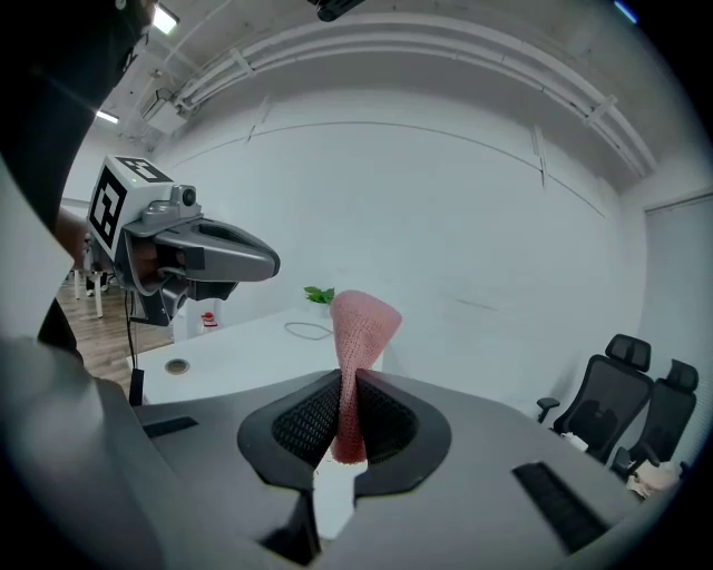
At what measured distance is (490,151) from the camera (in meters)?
0.772

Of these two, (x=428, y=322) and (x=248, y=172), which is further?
(x=248, y=172)

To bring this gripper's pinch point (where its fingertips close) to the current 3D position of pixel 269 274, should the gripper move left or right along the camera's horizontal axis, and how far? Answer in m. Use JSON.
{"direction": "left", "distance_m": 0.072}

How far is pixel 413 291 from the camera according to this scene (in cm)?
94.3

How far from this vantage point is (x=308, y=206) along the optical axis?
3.426 ft

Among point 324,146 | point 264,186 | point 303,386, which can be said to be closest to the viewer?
point 303,386

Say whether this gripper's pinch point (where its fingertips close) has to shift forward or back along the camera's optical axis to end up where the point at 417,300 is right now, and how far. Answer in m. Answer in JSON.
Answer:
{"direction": "forward", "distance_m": 0.835}

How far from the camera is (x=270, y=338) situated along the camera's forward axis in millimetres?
599

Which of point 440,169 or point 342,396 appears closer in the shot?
point 342,396

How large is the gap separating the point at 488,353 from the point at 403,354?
0.549m

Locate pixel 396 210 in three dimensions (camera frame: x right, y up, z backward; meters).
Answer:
(0.238, 0.453, -0.936)

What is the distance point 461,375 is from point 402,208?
1.104 meters

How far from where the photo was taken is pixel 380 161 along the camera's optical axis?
92.9cm

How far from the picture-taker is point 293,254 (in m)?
1.085

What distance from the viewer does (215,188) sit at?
1241mm

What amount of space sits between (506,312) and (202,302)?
2233 millimetres

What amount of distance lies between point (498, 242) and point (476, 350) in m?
0.671

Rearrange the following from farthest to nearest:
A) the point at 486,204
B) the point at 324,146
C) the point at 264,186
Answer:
the point at 264,186 > the point at 324,146 > the point at 486,204

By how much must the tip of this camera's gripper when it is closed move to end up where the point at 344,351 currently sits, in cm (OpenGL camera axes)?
(0.0, 1.0, -0.3)

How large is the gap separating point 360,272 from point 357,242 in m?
0.183

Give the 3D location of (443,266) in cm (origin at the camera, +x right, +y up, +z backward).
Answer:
(50.5, 11.9, -90.0)

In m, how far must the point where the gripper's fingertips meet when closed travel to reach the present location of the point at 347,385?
0.013

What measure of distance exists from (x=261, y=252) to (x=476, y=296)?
1076mm

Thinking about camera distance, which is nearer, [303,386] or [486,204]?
[303,386]

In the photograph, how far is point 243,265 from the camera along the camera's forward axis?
0.128 m

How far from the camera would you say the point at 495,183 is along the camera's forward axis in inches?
31.12

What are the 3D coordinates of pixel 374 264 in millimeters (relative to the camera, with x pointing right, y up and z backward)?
(112, 135, -981)
